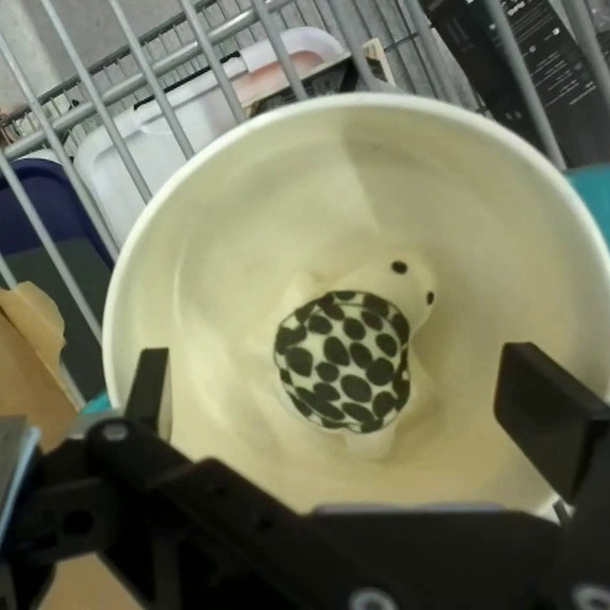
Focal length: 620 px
Query: Does a 2.2 centimetres opening suffice to grasp the white toy located at (346, 364) across its width?
(a) No (b) Yes
Result: (a) No
Query: How far into the scene is the white toy located at (346, 364), counting from the camera?
(a) 20.3 centimetres (b) 10.5 centimetres (c) 5.4 centimetres (d) 2.8 centimetres
Result: (a) 20.3 centimetres
Query: Quick one: depth of the plastic bowl located at (234, 213)?
(a) 27.8 centimetres (b) 42.7 centimetres (c) 18.1 centimetres
Result: (c) 18.1 centimetres
